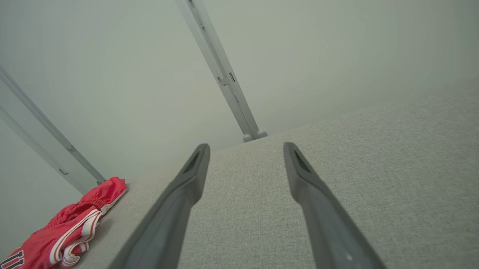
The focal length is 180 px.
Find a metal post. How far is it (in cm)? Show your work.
Position in the image: (221, 78)
Endpoints: (212, 72), (229, 63)
Size in pixels = √((229 - 212)² + (72 - 63)²) = 19 px
Actual size ≈ 7.3 cm
Depth = focal length · actual size / size in pixels = 180 · 7.3 / 19 = 69.2 cm
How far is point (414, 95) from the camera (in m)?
0.370
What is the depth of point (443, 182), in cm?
19.4
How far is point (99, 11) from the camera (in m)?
0.643
